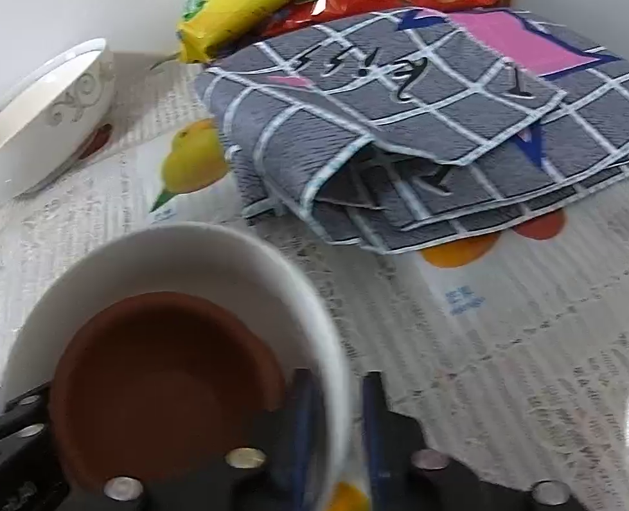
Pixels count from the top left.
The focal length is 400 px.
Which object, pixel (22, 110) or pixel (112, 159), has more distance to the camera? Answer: pixel (22, 110)
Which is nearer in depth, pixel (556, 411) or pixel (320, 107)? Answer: pixel (556, 411)
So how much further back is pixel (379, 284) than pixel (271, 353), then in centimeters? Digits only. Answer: 5.1
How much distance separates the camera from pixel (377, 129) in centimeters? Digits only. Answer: 17.3
